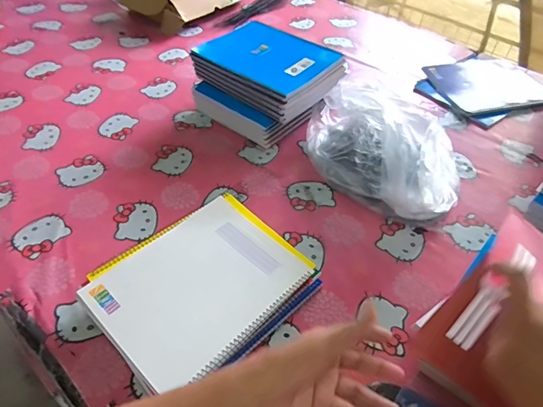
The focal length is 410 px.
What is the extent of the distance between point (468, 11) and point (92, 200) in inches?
65.61

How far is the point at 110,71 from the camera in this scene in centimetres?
101.5

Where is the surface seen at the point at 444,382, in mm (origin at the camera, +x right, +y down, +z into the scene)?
(222, 229, 533)

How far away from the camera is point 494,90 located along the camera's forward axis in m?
0.980

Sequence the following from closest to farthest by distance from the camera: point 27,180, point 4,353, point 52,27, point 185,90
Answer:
point 27,180 < point 185,90 < point 52,27 < point 4,353

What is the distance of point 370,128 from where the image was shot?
75.8 cm

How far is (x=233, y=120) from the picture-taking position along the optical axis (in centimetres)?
86.2

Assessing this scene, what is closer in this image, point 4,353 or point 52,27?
point 52,27

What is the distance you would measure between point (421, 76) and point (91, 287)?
2.930 ft

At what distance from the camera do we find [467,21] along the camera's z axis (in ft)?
5.545

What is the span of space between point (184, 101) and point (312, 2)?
2.251 feet

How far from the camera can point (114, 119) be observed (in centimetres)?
87.8

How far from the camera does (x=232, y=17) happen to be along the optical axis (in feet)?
4.084

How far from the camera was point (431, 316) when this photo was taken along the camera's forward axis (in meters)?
0.499

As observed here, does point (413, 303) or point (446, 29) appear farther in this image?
point (446, 29)

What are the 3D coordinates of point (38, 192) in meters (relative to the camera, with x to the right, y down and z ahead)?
(-0.408, -0.020, 0.725)

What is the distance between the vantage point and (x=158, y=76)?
99.9 centimetres

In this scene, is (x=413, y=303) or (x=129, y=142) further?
(x=129, y=142)

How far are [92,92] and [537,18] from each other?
1.580 meters

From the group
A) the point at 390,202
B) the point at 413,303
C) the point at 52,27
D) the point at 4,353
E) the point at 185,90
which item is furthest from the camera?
the point at 4,353

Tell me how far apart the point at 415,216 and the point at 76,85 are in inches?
31.52

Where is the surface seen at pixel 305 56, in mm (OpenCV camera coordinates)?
(70, -305, 851)

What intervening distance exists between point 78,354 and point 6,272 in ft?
0.592
